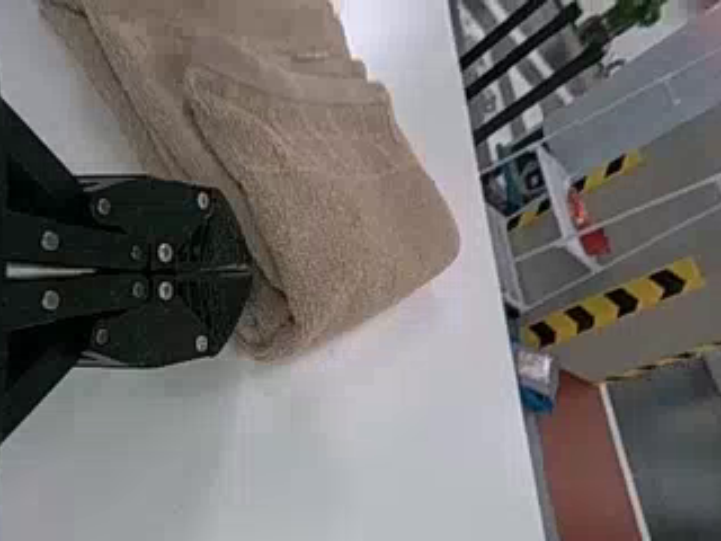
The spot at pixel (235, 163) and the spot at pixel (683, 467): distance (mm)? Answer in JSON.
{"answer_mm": 4056}
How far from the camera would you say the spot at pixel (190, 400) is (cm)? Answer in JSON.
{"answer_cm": 21.5}
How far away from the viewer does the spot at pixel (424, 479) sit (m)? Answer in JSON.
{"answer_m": 0.281}
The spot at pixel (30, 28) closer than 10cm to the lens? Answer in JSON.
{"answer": false}
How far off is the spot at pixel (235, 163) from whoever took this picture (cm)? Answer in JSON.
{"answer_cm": 24.3}
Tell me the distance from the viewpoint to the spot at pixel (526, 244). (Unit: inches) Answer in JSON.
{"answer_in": 93.7}
